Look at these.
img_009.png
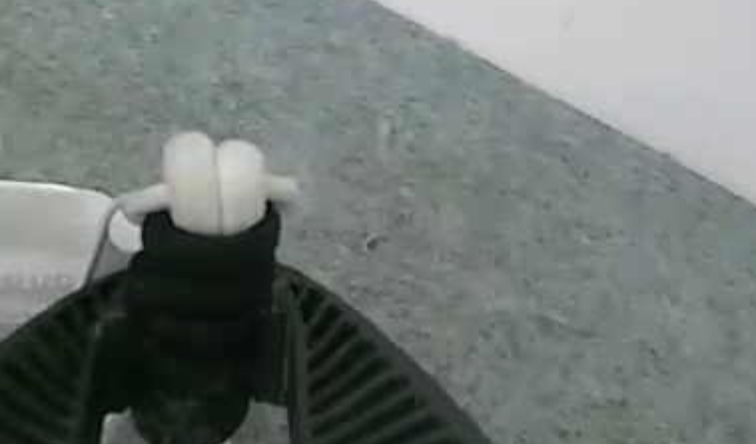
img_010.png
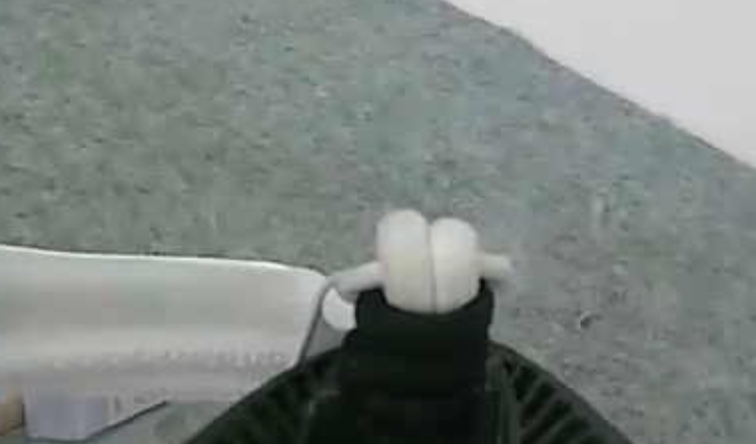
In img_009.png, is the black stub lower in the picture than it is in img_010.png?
no

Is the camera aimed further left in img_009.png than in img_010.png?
no

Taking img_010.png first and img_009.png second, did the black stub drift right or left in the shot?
left

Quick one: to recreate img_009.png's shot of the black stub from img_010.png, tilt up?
no

